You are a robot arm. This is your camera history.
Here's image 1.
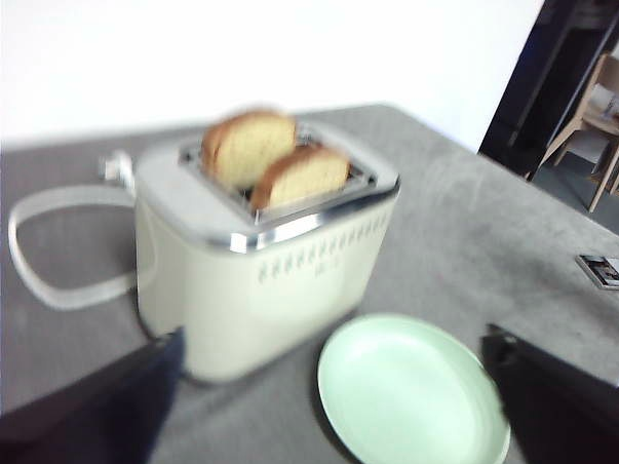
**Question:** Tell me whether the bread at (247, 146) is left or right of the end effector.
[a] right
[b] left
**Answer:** [b] left

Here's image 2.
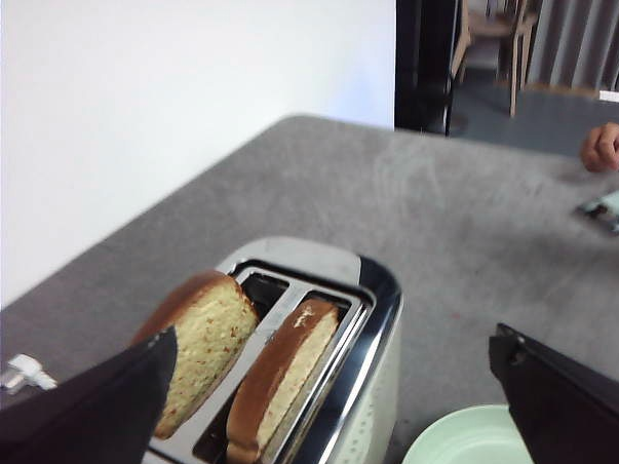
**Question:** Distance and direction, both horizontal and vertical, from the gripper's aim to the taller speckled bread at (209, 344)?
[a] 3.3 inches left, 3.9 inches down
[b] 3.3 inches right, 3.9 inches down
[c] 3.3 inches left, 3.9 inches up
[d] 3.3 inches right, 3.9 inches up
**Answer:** [a] 3.3 inches left, 3.9 inches down

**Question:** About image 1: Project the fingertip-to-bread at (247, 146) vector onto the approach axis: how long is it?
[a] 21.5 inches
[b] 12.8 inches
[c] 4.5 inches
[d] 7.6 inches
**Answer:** [b] 12.8 inches

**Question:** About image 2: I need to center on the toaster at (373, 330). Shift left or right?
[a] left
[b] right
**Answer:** [b] right

